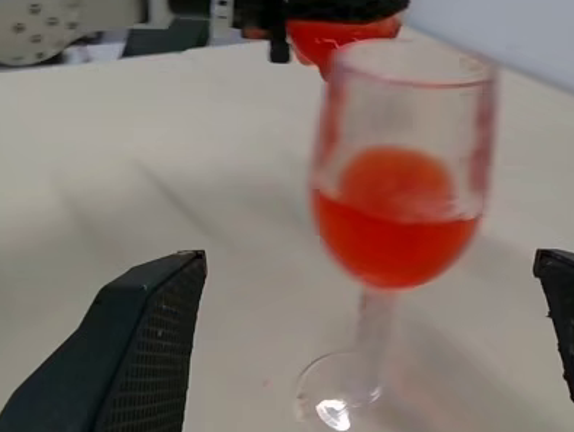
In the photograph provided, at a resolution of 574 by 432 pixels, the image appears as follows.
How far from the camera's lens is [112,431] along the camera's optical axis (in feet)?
0.206

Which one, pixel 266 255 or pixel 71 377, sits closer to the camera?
pixel 71 377

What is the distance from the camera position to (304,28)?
31.3 centimetres

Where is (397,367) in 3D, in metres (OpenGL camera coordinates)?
(0.061, -0.082, -0.309)

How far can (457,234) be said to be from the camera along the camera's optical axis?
20.5cm

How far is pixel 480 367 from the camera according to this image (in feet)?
1.005

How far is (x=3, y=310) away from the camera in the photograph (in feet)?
1.088

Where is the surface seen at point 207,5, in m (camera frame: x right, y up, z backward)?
(-0.043, 0.114, -0.311)

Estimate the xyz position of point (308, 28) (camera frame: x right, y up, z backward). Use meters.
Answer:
(0.013, 0.103, -0.313)

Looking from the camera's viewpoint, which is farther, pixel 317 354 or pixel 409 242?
pixel 317 354

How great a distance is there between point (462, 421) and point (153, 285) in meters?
0.243

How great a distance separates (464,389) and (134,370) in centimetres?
26.2

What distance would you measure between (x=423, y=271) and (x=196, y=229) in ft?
0.768

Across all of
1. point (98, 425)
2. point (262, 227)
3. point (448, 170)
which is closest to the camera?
point (98, 425)

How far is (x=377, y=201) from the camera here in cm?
19.8

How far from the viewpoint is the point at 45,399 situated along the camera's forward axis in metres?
0.062

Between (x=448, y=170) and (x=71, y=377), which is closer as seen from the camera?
(x=71, y=377)

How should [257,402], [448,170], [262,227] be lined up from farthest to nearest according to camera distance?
[262,227] → [257,402] → [448,170]

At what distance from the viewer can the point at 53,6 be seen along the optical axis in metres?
0.286

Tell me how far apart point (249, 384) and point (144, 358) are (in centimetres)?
23.3

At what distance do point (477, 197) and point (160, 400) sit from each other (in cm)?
15.9

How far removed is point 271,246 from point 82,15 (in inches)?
7.31

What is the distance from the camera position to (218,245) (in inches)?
15.58
